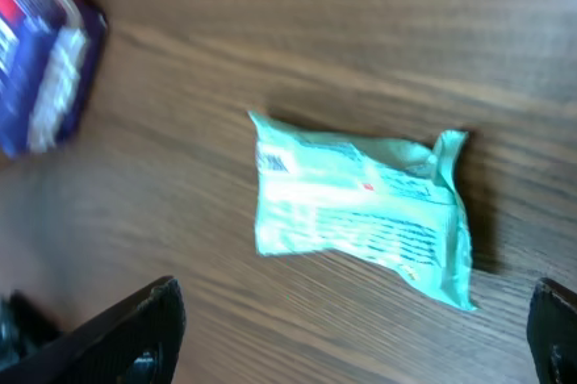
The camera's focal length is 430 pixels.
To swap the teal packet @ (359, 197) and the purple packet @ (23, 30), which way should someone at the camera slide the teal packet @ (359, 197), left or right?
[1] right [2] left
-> 2
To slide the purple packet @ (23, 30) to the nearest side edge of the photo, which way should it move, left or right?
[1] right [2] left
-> 2
